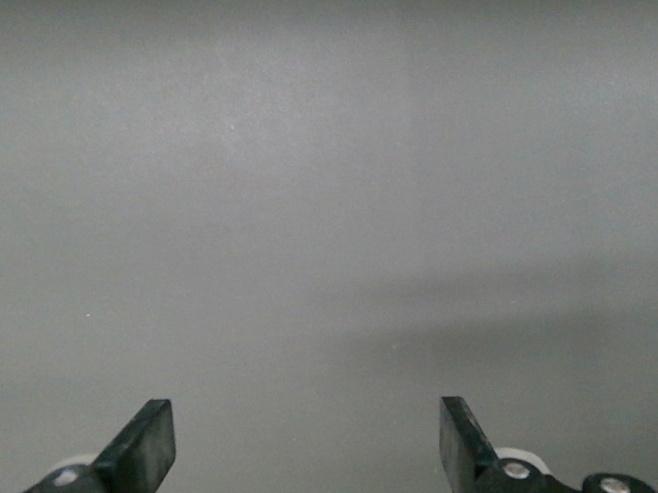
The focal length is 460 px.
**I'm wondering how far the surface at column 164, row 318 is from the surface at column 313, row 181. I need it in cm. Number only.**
25.7

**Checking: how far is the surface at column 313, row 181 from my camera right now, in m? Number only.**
0.548

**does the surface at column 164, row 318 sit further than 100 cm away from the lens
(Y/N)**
N.

